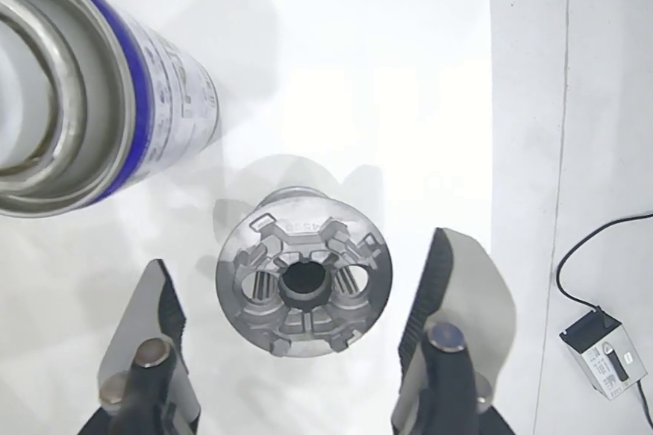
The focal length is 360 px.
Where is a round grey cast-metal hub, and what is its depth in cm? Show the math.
Location: (305, 272)
Edge pixels: (244, 335), (363, 216)
Apparent size = sqrt((363 - 244)**2 + (335 - 216)**2) = 168 px
Actual size ~ 5.4 cm
Distance = focal length * actual size / apparent size = 360 * 5.4 / 168 = 11.6 cm
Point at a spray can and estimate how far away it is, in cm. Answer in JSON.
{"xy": [30, 95], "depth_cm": 5.1}
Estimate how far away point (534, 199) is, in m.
0.784
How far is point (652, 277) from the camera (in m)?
0.872
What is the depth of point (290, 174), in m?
0.160
